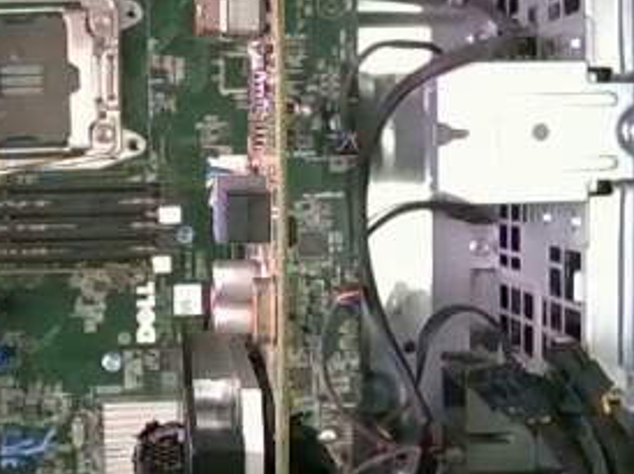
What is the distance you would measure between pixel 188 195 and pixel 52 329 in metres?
0.082

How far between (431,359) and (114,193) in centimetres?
15.3

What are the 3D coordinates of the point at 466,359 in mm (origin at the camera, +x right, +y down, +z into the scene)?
(55, 46, 354)

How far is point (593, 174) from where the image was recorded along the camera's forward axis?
328 millimetres

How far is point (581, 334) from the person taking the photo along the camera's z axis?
34.1cm

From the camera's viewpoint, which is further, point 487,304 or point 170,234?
point 487,304

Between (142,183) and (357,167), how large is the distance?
0.090 m

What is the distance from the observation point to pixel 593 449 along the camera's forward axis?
0.337 metres

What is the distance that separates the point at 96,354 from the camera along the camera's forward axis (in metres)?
0.383

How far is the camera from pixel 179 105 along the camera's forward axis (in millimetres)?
380

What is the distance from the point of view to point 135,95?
37.7 cm

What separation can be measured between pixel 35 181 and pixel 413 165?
16.5 centimetres

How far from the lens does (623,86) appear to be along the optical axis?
1.074ft

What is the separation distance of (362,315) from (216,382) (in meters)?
0.265

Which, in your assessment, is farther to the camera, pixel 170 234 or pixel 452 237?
pixel 452 237

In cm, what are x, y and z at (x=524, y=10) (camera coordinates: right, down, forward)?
(8.3, -9.2, 37.8)

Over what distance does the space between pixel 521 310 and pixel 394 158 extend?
0.084m

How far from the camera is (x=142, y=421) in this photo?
38.4cm

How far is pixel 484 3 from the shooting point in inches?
15.88

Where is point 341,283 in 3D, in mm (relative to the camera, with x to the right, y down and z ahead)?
(10, 20, 399)

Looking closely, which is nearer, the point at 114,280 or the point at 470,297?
the point at 114,280
